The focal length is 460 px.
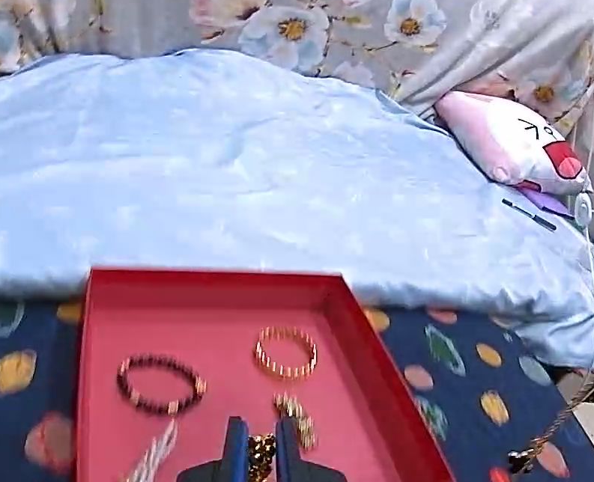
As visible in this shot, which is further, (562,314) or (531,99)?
(531,99)

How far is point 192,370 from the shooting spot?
0.354m

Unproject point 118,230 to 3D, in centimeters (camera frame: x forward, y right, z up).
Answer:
(44.4, -18.0, 1.4)

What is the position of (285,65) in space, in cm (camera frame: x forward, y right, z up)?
(115.0, -2.5, 46.2)

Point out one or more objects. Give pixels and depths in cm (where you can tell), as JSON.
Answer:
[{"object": "light blue pillow", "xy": [201, 183], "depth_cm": 57.7}, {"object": "silver chain", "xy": [149, 464]}, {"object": "red tray", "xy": [346, 347], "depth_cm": 42.5}, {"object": "dark bead bracelet", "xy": [160, 385]}, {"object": "chunky gold chain", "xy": [259, 475]}, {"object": "gold bracelet", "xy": [285, 352]}]

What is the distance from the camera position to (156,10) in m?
0.962

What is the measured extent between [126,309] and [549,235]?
835 millimetres

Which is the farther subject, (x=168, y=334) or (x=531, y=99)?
(x=531, y=99)

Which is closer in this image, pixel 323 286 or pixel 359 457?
pixel 359 457

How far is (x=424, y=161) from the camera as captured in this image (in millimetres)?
989

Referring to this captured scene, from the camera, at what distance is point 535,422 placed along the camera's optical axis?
0.411 m

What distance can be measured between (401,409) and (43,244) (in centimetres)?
35.3

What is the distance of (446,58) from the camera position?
1164 mm

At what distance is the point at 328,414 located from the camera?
1.175ft

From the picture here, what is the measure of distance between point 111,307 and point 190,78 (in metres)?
0.740

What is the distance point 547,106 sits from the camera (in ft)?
4.072

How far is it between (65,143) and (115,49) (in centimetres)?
54.0

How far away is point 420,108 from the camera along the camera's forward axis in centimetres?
124.2
